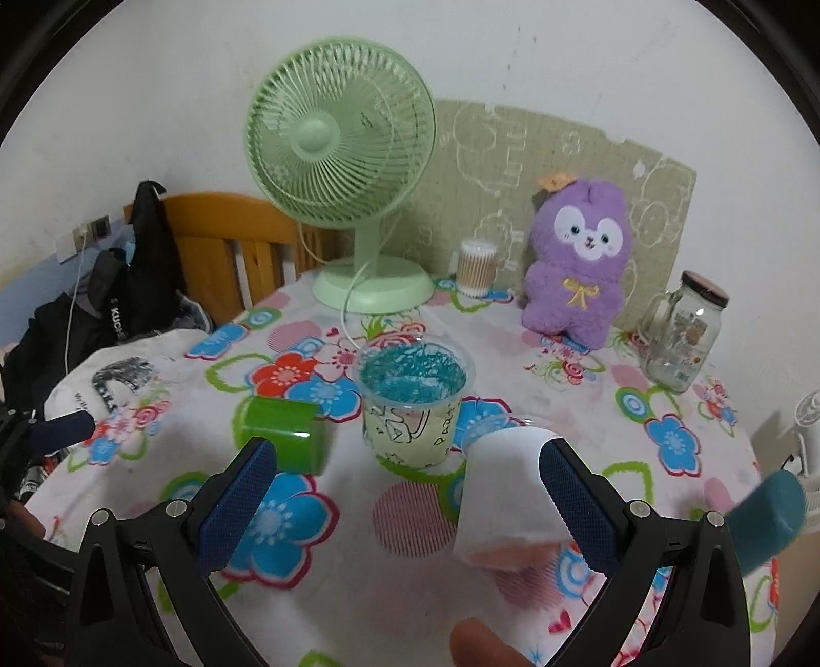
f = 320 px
**Question:** A crop window is centered on the tipped white cup. To re-center it on the fan, which way should it slide, left or right?
**Answer:** Left

**Question:** A crop window starts centred on the image; to move it farther from the plush, should it slide right or left?
**Answer:** Left

**Question:** Measuring in pixels up from the bottom edge of the photo, is the plush at a greater height than the fan?
**Answer:** No

**Question:** If this photo were mirrored by mistake, on which side of the fan would the tipped white cup appear, right or left?
**Answer:** Left

